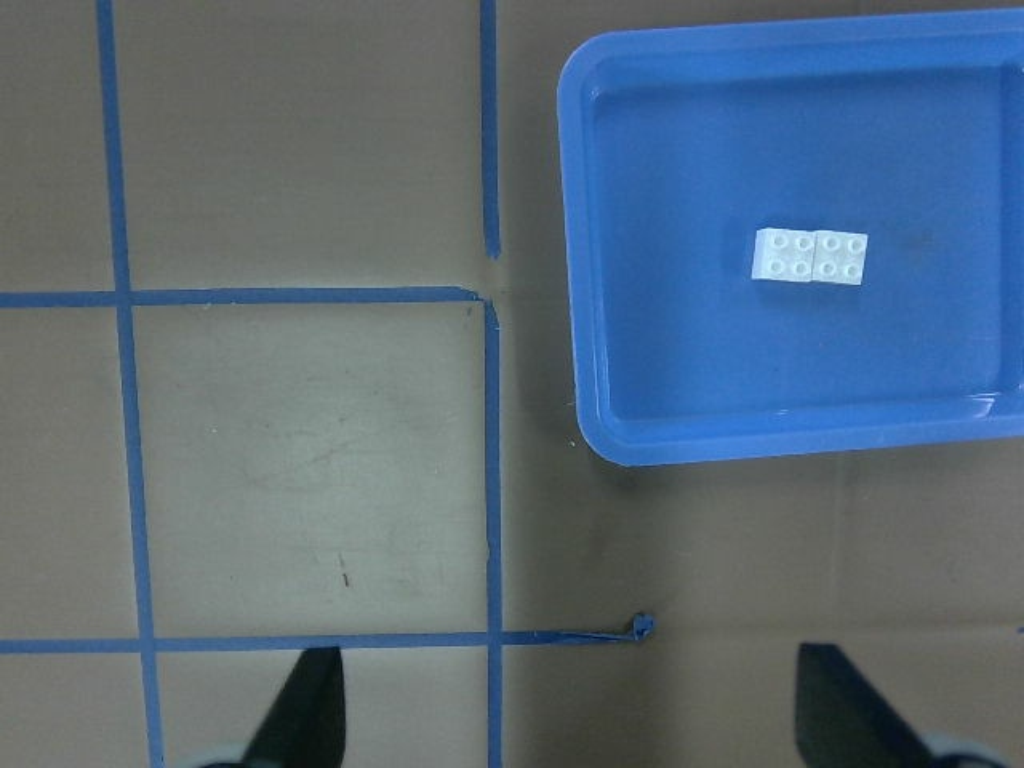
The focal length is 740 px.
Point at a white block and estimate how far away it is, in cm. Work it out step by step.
Position in the image: (784, 252)
Edge pixels: (754, 253), (813, 256)
Size in pixels = sqrt((813 - 754)^2 + (256 - 253)^2) = 59 px
Actual size: about 3.6 cm
Depth = focal length * actual size / size in pixels = 740 * 3.6 / 59 = 45.2 cm
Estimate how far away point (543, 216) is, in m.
0.482
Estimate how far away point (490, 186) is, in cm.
47.9
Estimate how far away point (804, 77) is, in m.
0.474
